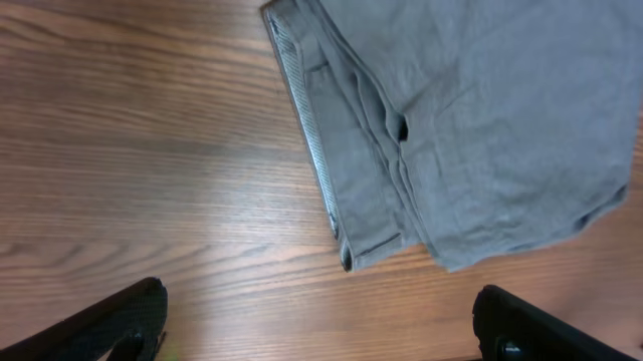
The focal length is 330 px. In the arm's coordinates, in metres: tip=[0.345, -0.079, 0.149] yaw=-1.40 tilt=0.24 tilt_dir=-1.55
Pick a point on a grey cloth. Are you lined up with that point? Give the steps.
Grey cloth: at (465, 98)
Going straight down, the gripper lands at: (269, 124)
Error right in the image: about 0.139 m
Error up in the image: about 0.018 m
Image right, in the arm's axes = (cos(yaw), sin(yaw)) = (cos(-1.40), sin(-1.40)) = (0.170, -0.985)
Image up, in the arm's axes = (-sin(yaw), cos(yaw)) = (0.985, 0.170)
Move = error right * image right + error up * image up = 0.139 * (0.170, -0.985) + 0.018 * (0.985, 0.170) = (0.041, -0.134) m
Goal = tip + move = (0.345, -0.079) + (0.041, -0.134) = (0.386, -0.213) m
Distance to move = sqrt(0.041^2 + (-0.134)^2) = 0.140 m
Lined up (within 0.02 m)? 0.140 >= 0.02, so no
